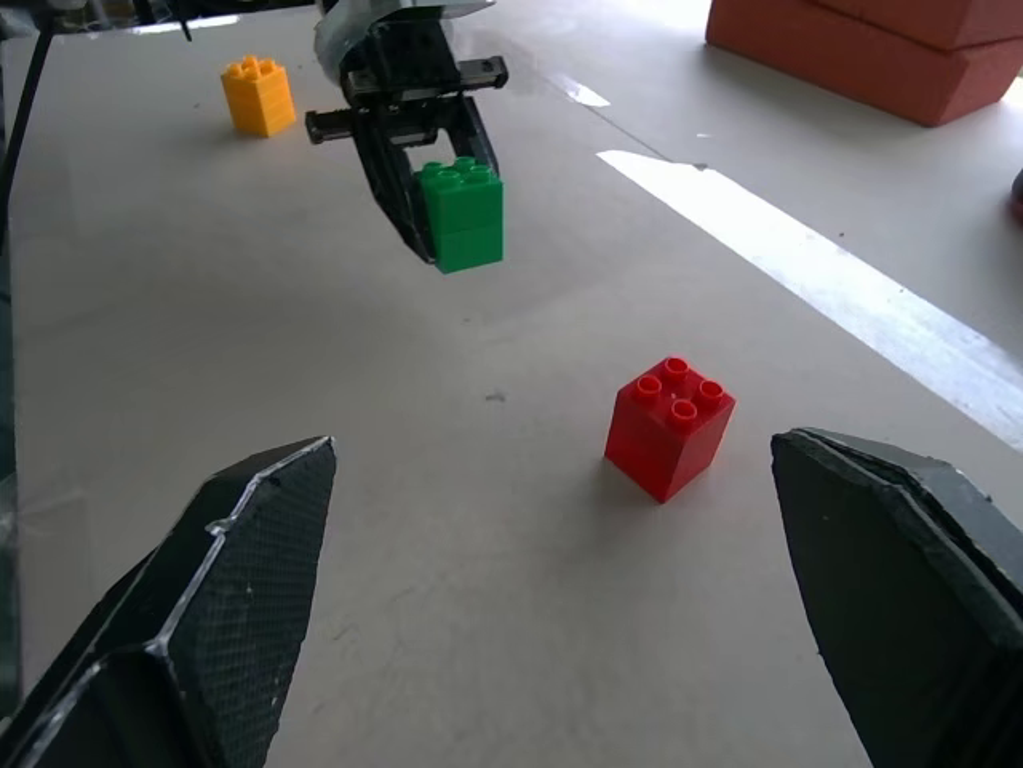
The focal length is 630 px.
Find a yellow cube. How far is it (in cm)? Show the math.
Position in the image: (258, 93)
Edge pixels: (247, 57), (271, 136)
Size in the image = √((271 - 247)² + (136 - 57)²) = 83 px
Real size ≈ 5.3 cm
Distance from the camera = focal length · real size / size in the image = 630 · 5.3 / 83 = 40.2 cm
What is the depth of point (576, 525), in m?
0.22
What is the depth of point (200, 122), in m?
0.45
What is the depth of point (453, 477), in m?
0.23
